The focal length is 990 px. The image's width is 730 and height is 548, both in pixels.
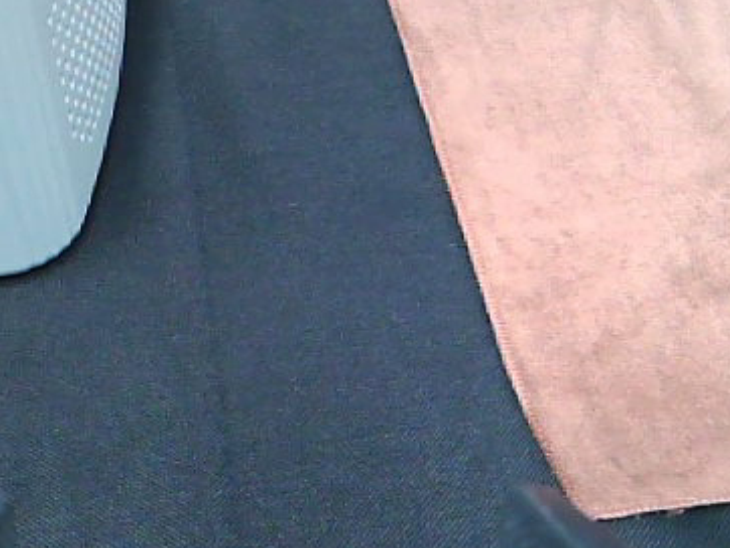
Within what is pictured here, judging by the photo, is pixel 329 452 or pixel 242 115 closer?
pixel 329 452

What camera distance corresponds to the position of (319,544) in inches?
14.88

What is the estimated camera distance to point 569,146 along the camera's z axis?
0.534 metres

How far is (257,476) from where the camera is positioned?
395 mm

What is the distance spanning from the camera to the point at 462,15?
0.609 m

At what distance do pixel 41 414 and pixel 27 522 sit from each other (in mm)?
51

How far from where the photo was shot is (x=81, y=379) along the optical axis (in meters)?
0.423

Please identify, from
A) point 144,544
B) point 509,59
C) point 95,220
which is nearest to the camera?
point 144,544

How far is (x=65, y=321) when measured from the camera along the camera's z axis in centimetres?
44.3

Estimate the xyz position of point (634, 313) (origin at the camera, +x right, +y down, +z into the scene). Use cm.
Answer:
(11.9, 1.8, 46.2)

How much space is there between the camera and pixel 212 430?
409 mm

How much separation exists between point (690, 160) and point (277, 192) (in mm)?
209

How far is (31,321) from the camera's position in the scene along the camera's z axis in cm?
44.3

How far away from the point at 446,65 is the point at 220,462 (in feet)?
0.927

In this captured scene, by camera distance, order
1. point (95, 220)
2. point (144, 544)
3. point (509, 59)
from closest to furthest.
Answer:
point (144, 544)
point (95, 220)
point (509, 59)

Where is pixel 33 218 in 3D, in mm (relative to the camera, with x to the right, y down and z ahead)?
(-149, -25, 436)

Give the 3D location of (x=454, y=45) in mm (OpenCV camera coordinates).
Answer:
(51, -132, 589)

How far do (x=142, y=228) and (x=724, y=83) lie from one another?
0.324 meters

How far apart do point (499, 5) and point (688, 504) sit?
1.094ft

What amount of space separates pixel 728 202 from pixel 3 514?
458 mm

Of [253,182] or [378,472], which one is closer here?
[378,472]

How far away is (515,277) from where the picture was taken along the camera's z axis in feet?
1.552
